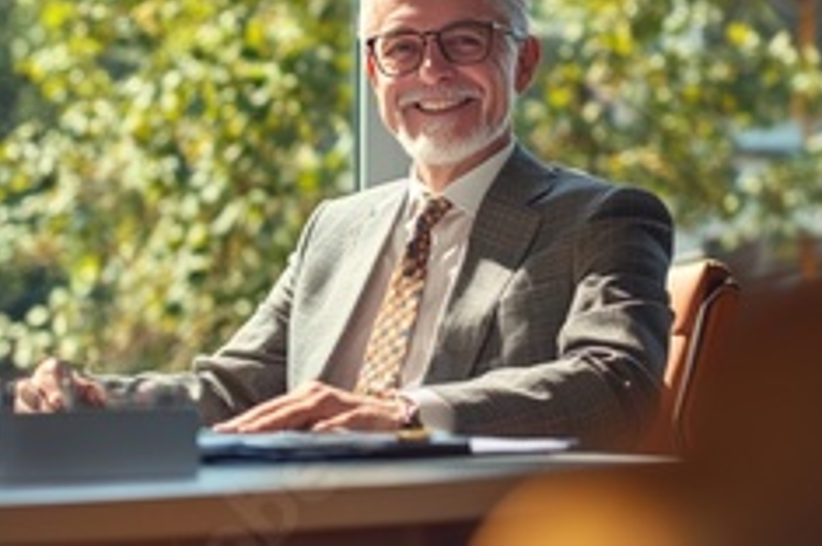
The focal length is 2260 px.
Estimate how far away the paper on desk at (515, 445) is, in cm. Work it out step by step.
Edge pixels: (469, 445), (574, 445)
Actual size: about 8.1 cm
Size in pixels = 574 - 469 = 105 px
Distance = focal length * actual size / size in pixels = 2260 * 8.1 / 105 = 174.3 cm
